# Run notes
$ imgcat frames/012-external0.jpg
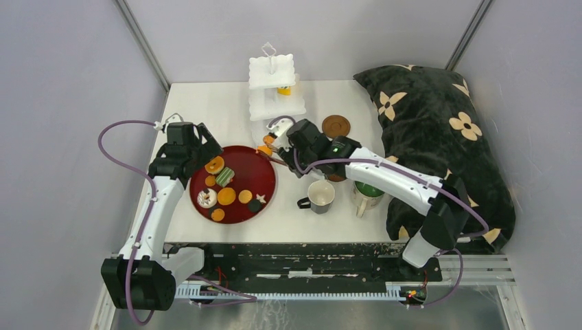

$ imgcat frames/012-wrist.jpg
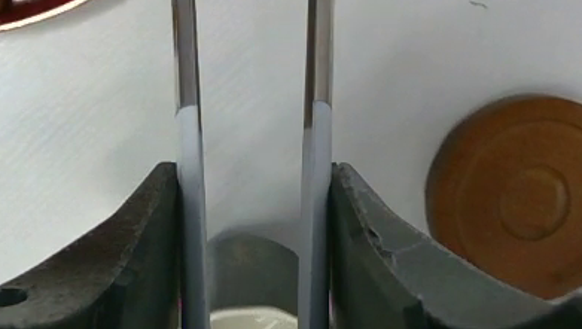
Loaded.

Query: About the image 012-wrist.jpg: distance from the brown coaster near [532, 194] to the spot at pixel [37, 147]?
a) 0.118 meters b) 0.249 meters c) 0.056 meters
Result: b) 0.249 meters
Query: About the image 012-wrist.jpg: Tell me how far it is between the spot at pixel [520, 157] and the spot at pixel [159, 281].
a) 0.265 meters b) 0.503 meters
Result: a) 0.265 meters
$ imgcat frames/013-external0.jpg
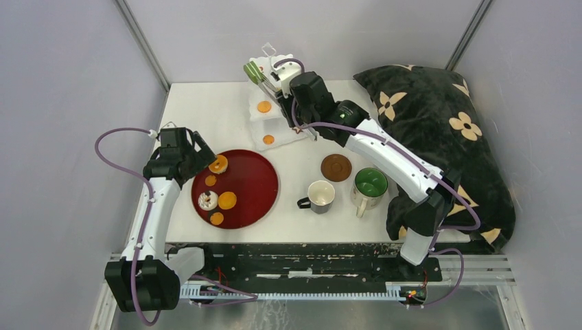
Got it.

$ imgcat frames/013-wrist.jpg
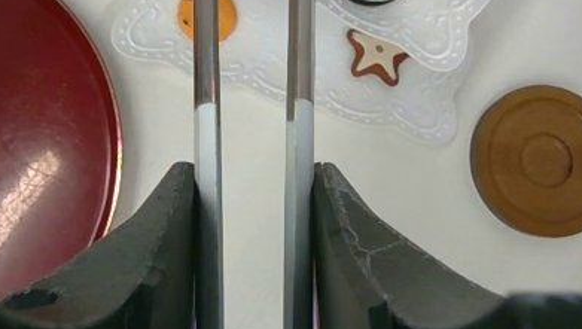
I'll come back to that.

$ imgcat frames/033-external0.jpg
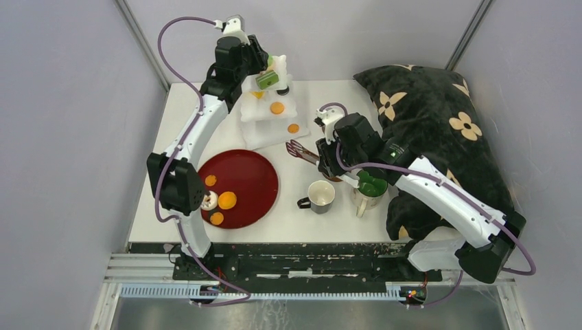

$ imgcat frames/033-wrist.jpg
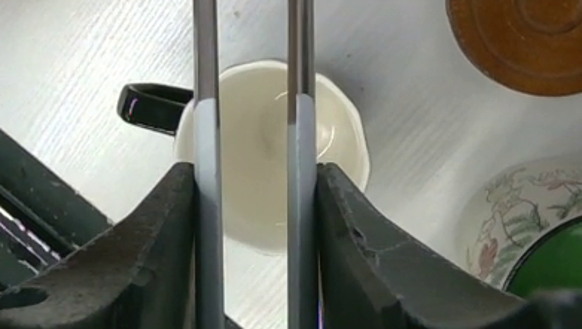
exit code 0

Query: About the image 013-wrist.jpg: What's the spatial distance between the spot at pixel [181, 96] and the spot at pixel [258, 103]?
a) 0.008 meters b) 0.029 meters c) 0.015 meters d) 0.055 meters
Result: d) 0.055 meters
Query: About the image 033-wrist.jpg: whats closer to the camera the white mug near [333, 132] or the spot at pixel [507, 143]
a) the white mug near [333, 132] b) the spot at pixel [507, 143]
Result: a) the white mug near [333, 132]
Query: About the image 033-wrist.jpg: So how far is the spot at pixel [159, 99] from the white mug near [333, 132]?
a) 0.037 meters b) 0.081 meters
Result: b) 0.081 meters
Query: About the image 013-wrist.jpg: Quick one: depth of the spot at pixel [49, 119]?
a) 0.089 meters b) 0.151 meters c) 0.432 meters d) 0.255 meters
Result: c) 0.432 meters
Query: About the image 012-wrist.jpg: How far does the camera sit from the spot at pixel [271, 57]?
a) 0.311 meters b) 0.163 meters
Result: a) 0.311 meters
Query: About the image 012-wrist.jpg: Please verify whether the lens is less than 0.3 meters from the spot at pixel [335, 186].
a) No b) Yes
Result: b) Yes
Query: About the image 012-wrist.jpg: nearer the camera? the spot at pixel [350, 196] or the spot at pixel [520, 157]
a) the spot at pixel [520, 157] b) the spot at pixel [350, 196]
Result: b) the spot at pixel [350, 196]
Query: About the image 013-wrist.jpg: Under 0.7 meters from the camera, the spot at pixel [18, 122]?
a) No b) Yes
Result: b) Yes
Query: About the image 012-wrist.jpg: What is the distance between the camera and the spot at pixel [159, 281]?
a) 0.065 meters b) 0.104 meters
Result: b) 0.104 meters
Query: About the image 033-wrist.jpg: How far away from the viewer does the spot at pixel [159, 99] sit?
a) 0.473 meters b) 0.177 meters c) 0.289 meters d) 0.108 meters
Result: c) 0.289 meters
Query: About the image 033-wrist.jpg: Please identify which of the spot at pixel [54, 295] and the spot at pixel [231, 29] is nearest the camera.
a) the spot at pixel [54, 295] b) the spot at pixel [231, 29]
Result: a) the spot at pixel [54, 295]
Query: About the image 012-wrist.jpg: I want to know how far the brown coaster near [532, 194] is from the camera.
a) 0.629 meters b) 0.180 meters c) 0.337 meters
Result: c) 0.337 meters
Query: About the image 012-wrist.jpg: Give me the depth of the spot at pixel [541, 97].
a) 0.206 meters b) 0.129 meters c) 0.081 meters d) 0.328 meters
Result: d) 0.328 meters
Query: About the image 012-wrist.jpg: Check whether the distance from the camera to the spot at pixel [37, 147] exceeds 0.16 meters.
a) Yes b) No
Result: a) Yes
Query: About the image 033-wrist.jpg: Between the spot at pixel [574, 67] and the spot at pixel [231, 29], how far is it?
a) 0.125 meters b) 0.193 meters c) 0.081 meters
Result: b) 0.193 meters
